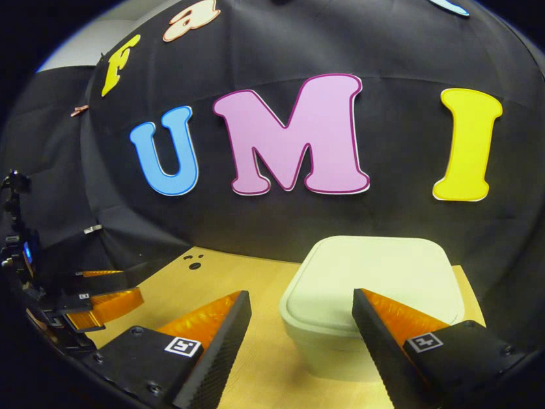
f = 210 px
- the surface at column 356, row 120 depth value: 14.1 in
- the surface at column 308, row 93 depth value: 14.4 in
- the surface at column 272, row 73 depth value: 14.6 in
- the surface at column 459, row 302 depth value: 5.0 in
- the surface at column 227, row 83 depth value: 16.3 in
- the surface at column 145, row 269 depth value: 34.1 in
